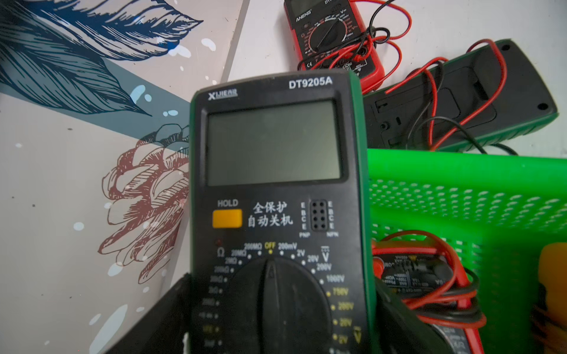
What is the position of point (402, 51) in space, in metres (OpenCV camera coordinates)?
(0.147, -0.137, 0.239)

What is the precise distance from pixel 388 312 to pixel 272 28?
1.268 ft

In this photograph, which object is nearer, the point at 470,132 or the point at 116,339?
the point at 470,132

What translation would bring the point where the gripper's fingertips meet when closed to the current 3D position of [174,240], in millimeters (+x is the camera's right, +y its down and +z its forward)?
(-199, 70, 282)

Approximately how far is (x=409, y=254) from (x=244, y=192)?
14.2 cm

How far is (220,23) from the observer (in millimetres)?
390

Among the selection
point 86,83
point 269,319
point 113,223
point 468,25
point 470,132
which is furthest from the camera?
point 113,223

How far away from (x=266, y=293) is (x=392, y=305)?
0.048 metres

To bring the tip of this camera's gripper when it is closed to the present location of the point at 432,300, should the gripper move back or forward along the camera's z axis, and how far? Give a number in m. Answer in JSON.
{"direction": "forward", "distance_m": 0.039}

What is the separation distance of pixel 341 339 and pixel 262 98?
9.5cm

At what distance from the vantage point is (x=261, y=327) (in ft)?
0.246

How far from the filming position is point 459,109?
17.5cm

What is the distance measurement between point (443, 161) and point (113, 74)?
0.381m

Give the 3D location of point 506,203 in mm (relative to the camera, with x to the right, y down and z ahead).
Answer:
(145, 18, 127)

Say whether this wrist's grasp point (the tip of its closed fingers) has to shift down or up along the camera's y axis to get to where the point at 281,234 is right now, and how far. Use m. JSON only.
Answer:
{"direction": "up", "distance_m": 0.027}

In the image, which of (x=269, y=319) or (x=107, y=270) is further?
(x=107, y=270)

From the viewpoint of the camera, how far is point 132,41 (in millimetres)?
286

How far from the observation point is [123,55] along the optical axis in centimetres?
27.9

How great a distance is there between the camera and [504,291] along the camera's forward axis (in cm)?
16.5

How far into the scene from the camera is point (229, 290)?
0.080 meters

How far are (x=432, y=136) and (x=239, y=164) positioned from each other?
182mm

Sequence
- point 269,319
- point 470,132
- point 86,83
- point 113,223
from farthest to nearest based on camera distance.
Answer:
point 113,223
point 86,83
point 470,132
point 269,319

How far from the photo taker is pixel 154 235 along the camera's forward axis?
0.348 m

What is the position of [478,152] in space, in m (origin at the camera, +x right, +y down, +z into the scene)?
(0.184, -0.017, 0.184)

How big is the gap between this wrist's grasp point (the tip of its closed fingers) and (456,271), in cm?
12.7

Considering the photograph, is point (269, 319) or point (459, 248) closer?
point (269, 319)

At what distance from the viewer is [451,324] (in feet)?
0.428
